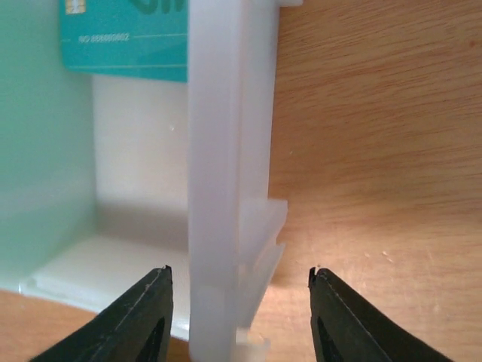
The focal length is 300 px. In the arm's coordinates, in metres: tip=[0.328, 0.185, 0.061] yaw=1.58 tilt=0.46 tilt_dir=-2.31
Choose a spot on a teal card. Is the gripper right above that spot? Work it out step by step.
Teal card: at (128, 38)
Spot straight below the gripper: (240, 284)
Offset right in the image ≈ -0.058 m
Offset up in the image ≈ 0.089 m
Image right, in the arm's axes = (cos(yaw), sin(yaw)) = (cos(1.58), sin(1.58)) = (-0.009, 1.000)
Image up, in the arm's axes = (-sin(yaw), cos(yaw)) = (-1.000, -0.009)
Move = offset right × image right + offset up × image up = -0.058 × (-0.009, 1.000) + 0.089 × (-1.000, -0.009) = (-0.088, -0.059) m
Goal = tip + move = (0.328, 0.185) + (-0.088, -0.059) = (0.240, 0.126) m
Length of the move = √((-0.088)² + (-0.059)²) = 0.106 m
Lined up (within 0.02 m)? 0.106 ≥ 0.02, so no
